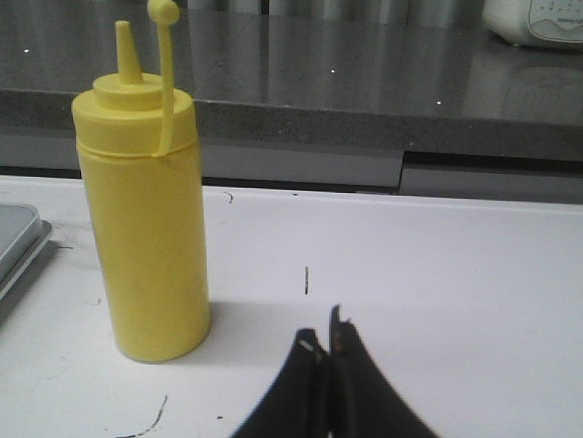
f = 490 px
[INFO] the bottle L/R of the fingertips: left
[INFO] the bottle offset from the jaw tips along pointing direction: 5.8 inches
